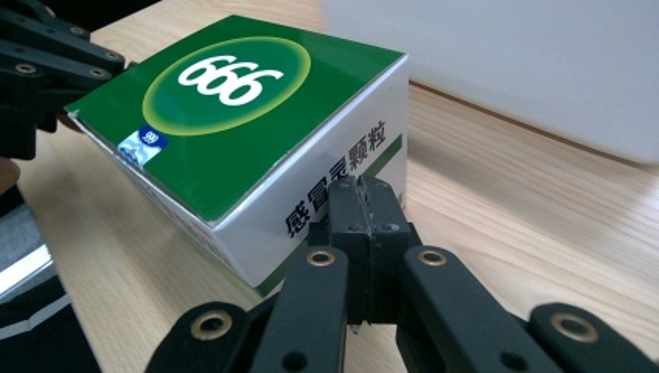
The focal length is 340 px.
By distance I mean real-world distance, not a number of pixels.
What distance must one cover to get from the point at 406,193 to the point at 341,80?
0.240 ft

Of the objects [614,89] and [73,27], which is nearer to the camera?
[614,89]

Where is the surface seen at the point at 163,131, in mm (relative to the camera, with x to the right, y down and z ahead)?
(-50, -17, 103)

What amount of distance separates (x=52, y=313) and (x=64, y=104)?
0.602ft

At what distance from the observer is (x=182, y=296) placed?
143 mm

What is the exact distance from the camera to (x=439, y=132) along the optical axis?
0.18 m

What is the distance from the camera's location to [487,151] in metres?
0.17

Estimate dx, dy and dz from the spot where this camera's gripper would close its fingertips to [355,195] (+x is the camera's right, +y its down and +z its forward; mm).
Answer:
(-2, -4, -26)

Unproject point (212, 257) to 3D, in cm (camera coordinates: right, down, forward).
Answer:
(-5.3, 3.2, 15.2)

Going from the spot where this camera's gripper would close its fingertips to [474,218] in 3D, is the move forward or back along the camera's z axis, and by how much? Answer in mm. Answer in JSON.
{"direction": "forward", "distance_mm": 33}

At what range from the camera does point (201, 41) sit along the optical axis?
0.14m

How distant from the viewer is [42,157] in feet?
0.75

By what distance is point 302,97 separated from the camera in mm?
102

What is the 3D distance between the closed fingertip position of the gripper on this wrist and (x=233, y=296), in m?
0.07

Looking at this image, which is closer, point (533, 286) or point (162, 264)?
point (533, 286)

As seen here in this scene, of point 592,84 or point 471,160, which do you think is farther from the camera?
point 471,160

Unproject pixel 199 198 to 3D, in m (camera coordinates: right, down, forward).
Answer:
(-0.032, 0.003, 0.082)

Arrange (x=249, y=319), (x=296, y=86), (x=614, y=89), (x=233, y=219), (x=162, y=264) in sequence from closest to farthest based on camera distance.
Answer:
(x=249, y=319) → (x=233, y=219) → (x=296, y=86) → (x=614, y=89) → (x=162, y=264)

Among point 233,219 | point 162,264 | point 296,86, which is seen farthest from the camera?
point 162,264

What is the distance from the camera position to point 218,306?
2.34 inches

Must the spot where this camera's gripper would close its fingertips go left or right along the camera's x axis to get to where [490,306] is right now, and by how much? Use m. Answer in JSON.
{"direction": "right", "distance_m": 0.018}

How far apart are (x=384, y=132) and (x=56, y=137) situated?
251 millimetres

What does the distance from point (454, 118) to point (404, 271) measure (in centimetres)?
14.3

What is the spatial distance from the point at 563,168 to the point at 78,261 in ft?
0.77

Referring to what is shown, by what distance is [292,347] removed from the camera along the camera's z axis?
0.158ft

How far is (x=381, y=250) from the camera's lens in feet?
0.24
